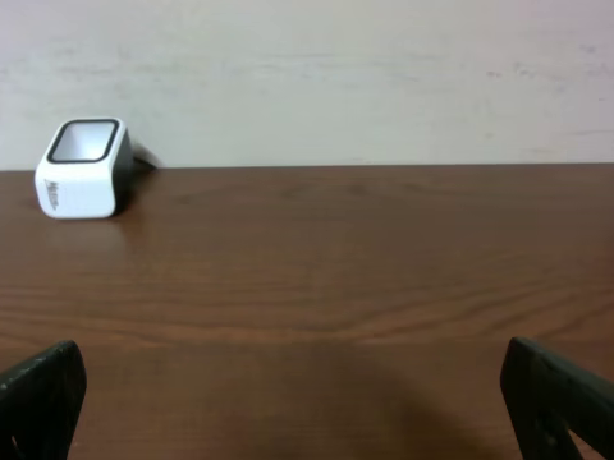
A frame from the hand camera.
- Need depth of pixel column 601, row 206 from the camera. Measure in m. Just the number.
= 0.501
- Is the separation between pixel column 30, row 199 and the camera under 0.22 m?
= No.
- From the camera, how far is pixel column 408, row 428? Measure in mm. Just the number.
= 258
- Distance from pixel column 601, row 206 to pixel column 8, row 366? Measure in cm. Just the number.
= 61.6
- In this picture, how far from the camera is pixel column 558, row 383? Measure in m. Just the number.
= 0.077
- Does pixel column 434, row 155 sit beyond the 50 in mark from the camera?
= No.
